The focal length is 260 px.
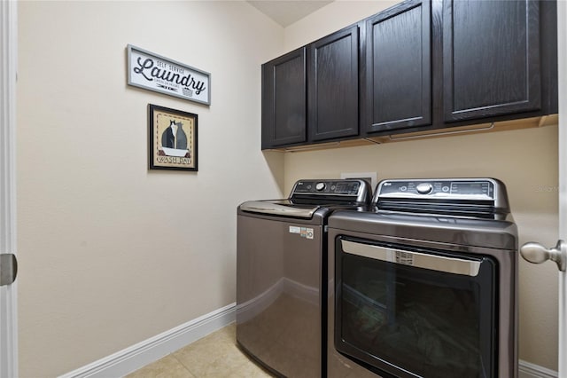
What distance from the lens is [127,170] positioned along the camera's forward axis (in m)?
1.49

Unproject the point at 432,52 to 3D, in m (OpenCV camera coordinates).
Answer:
(0.80, -0.73, 1.38)

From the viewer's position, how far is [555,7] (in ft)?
3.51

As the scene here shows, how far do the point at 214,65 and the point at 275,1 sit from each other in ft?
2.66

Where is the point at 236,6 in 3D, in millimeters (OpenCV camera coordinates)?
(-382, -1466, 2066)

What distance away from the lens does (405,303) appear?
103 centimetres

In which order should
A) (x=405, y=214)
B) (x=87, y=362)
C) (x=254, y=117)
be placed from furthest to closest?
(x=254, y=117) → (x=87, y=362) → (x=405, y=214)

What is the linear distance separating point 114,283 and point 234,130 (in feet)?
4.25

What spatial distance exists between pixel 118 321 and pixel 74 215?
25.6 inches

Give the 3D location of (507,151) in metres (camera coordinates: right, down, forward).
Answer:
(1.25, -0.21, 1.44)

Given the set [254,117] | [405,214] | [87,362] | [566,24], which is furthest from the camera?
[254,117]

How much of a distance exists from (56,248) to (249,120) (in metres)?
1.51

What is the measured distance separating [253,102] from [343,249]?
155cm

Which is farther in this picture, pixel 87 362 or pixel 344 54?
pixel 344 54

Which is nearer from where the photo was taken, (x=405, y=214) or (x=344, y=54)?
(x=405, y=214)

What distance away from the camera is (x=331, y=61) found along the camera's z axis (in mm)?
1786

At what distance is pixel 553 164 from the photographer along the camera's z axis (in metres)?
1.31

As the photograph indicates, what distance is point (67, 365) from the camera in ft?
4.21

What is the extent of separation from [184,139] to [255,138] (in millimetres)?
666

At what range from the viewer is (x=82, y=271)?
1334 millimetres

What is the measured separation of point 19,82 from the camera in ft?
3.75

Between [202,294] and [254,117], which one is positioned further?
[254,117]

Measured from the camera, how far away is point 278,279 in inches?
55.7
